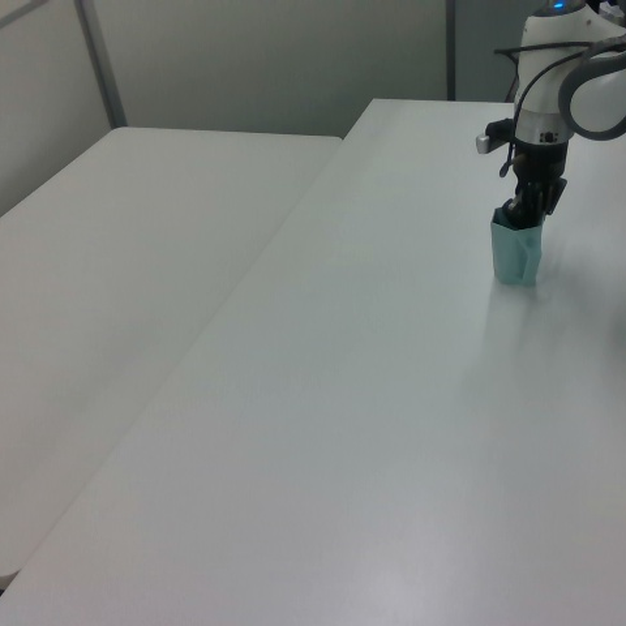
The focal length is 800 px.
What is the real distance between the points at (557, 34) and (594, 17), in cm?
5.3
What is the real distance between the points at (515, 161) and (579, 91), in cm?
21.2
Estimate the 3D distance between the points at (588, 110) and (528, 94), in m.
0.140
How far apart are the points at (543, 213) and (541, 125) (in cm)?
16.9
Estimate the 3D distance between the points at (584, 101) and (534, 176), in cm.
20.0
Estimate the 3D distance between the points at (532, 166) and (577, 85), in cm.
18.9
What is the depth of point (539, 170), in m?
1.147
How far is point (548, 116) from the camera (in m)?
1.089
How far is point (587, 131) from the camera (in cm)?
99.0
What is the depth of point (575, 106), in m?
0.976
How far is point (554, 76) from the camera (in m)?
1.054
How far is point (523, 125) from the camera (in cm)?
111.6
